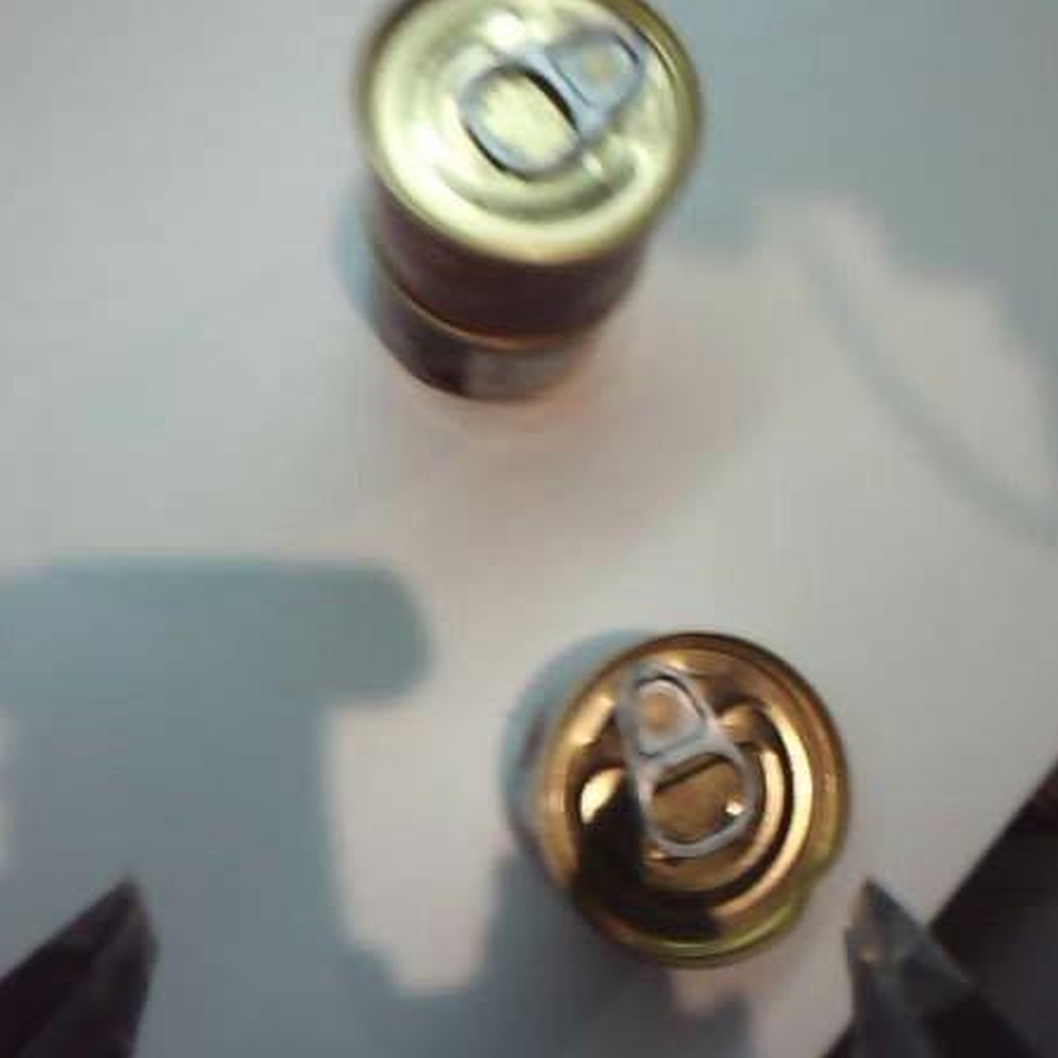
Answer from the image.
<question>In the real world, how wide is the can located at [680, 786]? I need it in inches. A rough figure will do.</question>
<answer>2 in</answer>
